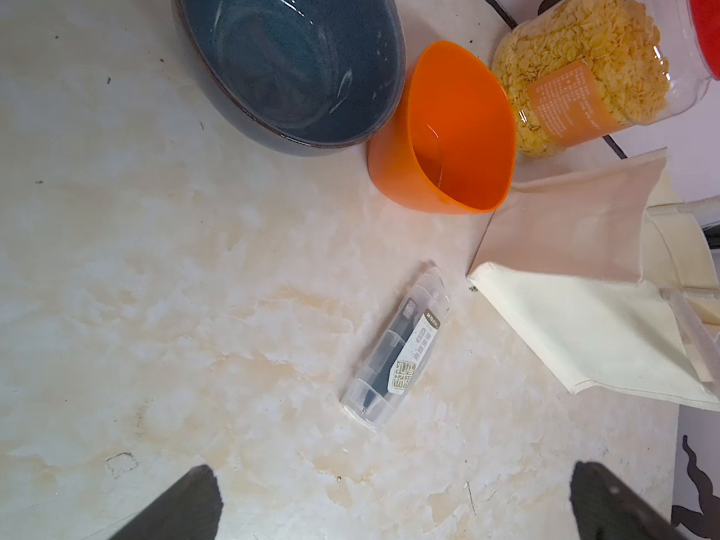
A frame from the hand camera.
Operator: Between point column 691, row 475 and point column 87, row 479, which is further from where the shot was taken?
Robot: point column 691, row 475
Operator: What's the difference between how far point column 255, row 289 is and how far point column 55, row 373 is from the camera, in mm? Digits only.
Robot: 54
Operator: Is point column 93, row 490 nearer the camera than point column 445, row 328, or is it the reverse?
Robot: point column 93, row 490
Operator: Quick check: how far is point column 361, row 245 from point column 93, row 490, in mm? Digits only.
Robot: 218
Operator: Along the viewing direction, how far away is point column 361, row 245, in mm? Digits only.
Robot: 308
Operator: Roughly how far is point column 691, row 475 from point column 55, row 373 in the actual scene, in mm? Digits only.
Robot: 936
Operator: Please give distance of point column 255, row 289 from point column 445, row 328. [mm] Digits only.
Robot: 178
